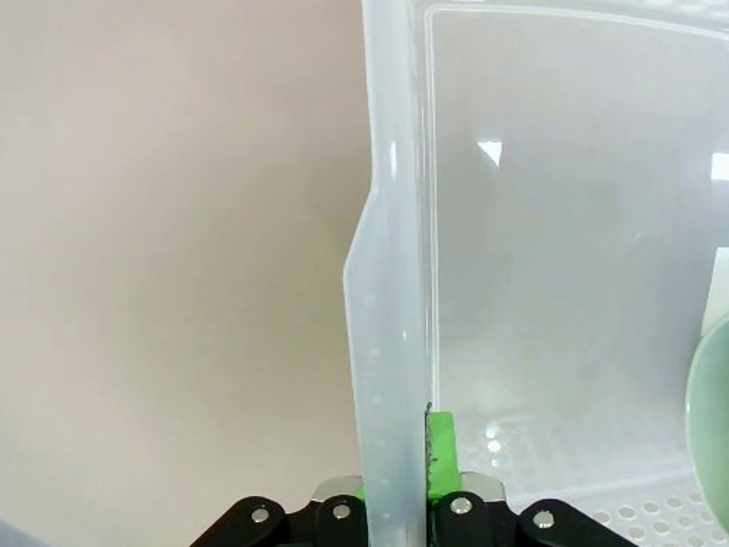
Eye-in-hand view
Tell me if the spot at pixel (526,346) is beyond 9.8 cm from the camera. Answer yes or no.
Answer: yes
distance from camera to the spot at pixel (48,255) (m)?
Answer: 0.284 m
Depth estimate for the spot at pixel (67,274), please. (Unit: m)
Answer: 0.285 m
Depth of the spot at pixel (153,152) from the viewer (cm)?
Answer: 24.0 cm
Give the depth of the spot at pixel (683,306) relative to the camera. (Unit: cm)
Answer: 19.9 cm
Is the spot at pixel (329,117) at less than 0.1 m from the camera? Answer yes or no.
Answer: no
